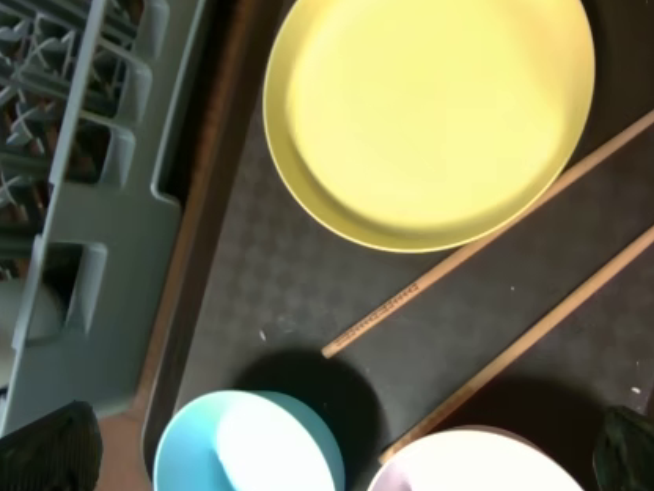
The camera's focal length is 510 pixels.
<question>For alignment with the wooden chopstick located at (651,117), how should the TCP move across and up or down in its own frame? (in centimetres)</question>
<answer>15.8 cm right and 3.1 cm up.</answer>
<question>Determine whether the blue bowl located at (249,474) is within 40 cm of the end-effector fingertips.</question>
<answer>Yes.</answer>
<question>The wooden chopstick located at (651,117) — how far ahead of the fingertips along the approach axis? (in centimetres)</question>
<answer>19.6 cm.</answer>
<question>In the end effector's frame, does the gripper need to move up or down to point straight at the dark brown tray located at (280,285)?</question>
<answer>Down.</answer>
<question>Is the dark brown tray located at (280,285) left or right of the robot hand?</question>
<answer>Left.</answer>
